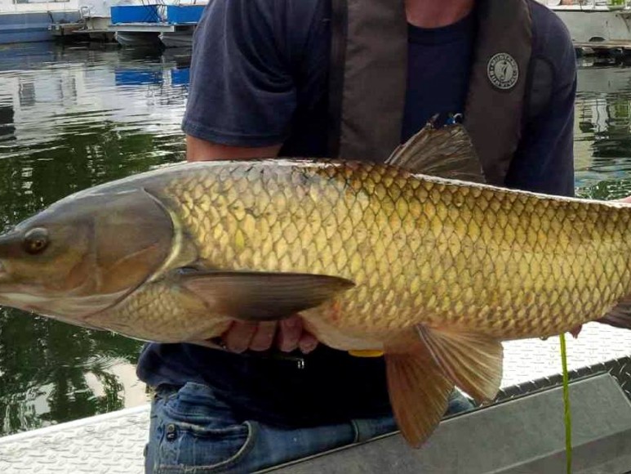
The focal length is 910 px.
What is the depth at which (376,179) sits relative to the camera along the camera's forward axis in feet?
6.81

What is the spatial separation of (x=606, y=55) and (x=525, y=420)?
92.8 ft

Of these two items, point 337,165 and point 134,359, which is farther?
point 134,359

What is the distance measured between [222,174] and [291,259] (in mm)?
250

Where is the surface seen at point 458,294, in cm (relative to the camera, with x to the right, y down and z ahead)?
(33, 13, 207)

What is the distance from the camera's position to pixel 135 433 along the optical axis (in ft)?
9.88

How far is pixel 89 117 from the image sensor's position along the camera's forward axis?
21.0m

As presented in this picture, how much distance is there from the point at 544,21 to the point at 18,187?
11610 millimetres

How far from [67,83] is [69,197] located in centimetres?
2829

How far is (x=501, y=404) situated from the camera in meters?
2.60

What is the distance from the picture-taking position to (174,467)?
7.98 feet

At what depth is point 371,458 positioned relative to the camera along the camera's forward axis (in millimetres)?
2419

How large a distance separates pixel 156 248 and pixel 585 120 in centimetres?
1762

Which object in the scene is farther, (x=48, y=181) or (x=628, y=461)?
(x=48, y=181)

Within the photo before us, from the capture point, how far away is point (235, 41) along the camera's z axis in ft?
7.71

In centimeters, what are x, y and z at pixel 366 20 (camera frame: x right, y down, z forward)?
(13, -57, 238)

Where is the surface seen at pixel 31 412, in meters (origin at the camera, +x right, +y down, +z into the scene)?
(-1.90, 1.17, 6.13)

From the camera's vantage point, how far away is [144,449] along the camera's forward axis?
266 centimetres

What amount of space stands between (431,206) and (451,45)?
0.63 m

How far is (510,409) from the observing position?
8.51ft

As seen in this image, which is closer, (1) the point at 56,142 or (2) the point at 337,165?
(2) the point at 337,165

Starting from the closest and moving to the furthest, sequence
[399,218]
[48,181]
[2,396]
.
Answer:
[399,218] → [2,396] → [48,181]

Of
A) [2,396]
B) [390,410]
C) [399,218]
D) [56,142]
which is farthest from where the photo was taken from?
[56,142]
